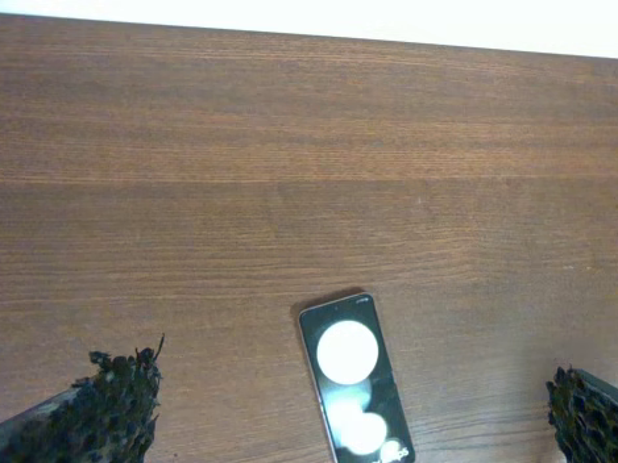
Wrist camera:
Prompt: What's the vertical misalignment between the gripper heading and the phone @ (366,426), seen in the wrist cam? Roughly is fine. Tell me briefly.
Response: It's 10 in down.

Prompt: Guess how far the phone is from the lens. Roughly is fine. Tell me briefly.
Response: Roughly 15 in from the viewpoint.

